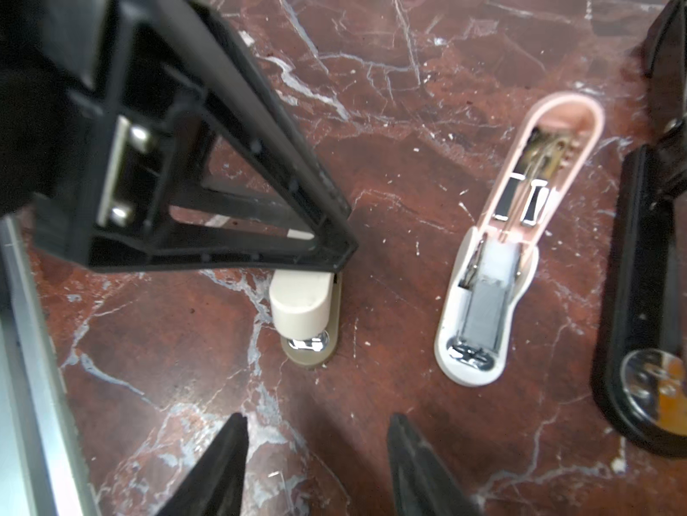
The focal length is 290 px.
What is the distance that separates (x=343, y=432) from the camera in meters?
0.125

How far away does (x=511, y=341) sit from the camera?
142mm

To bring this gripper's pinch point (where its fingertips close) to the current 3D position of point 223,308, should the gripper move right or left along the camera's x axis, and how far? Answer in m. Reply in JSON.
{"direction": "left", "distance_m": 0.054}

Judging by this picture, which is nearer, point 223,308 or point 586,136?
point 586,136

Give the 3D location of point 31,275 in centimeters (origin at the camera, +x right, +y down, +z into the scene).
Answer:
(-19.8, 1.0, 16.4)

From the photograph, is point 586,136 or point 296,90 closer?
point 586,136

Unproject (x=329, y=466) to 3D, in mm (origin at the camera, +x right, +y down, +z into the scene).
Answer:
(-6, 80, 119)

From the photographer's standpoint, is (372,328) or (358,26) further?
(358,26)

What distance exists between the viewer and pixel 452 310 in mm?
139

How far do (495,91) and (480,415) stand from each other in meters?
0.207

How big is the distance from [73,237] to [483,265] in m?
0.150

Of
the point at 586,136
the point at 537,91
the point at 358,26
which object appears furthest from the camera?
the point at 358,26

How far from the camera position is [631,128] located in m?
0.202

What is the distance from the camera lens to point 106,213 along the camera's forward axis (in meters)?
0.067

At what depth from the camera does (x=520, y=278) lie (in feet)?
0.443

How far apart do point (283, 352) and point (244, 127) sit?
10.3 centimetres

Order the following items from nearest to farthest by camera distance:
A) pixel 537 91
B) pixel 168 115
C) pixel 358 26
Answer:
pixel 168 115 < pixel 537 91 < pixel 358 26

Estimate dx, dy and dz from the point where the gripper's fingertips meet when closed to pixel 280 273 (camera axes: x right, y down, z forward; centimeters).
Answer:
(-1.3, -4.6, 1.3)

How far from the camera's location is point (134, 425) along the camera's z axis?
12.6 centimetres

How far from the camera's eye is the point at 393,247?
16.7 cm

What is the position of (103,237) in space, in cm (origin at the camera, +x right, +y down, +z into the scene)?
(-6.4, -0.5, 7.1)

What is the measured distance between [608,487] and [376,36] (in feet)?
1.032

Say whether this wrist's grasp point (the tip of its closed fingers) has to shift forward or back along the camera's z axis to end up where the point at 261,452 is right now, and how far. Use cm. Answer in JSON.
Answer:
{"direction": "forward", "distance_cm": 2.8}

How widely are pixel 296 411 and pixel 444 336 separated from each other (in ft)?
0.240

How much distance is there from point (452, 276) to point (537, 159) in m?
0.058

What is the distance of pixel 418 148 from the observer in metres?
0.202

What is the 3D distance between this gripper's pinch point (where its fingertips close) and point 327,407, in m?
0.038
